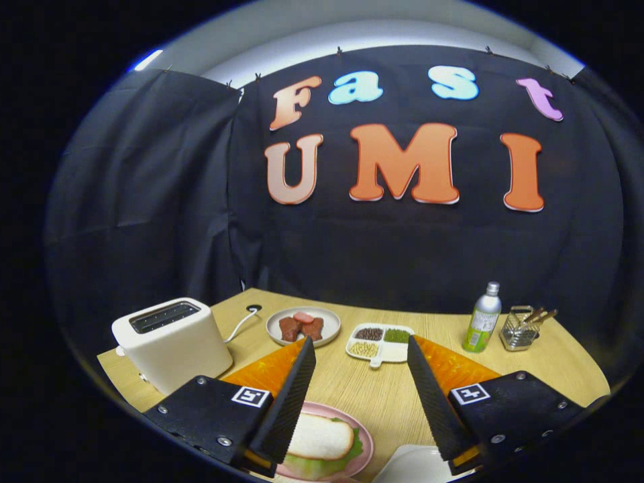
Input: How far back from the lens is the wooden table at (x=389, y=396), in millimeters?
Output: around 274mm
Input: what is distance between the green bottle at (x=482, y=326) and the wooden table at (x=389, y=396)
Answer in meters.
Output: around 0.245m
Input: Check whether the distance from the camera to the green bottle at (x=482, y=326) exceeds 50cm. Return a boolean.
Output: false
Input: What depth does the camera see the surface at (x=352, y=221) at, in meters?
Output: around 0.778m
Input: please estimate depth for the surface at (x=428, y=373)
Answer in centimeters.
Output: around 8.2cm
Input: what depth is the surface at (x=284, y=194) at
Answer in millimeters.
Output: around 929mm
